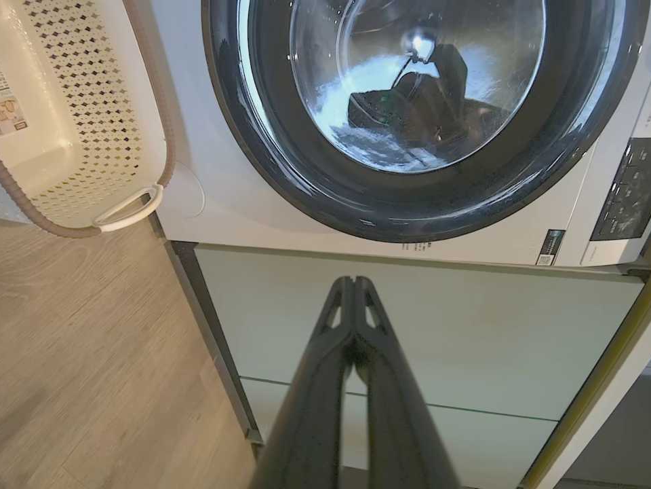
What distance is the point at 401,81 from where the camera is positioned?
0.42 m

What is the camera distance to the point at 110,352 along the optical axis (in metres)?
0.59

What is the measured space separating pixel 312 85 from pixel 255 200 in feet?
0.68

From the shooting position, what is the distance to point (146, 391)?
2.230ft

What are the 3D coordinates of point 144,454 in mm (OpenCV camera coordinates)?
(-357, 415, 679)

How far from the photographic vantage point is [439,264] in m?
0.53

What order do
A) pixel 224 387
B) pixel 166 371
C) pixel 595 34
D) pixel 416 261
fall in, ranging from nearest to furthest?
1. pixel 595 34
2. pixel 416 261
3. pixel 166 371
4. pixel 224 387

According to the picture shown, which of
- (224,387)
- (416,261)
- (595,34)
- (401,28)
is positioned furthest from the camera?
(224,387)

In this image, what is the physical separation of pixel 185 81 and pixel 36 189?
240 millimetres

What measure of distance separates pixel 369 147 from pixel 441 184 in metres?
0.11

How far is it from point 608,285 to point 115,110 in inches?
29.98

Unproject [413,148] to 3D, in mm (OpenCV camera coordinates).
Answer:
(121, -131, 447)

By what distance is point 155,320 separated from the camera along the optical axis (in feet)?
2.27

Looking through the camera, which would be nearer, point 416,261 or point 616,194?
point 616,194

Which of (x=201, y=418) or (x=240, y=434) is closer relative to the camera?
(x=201, y=418)

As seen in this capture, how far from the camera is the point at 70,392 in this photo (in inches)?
20.50

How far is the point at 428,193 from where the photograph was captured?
448mm

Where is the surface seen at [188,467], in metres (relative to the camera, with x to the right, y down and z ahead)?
(-0.332, 0.541, 0.831)

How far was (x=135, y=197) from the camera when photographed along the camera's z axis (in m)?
0.45

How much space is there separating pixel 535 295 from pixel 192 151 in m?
0.59

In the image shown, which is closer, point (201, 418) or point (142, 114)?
point (142, 114)

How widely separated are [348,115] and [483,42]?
18.7 cm

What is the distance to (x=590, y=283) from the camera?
468 millimetres
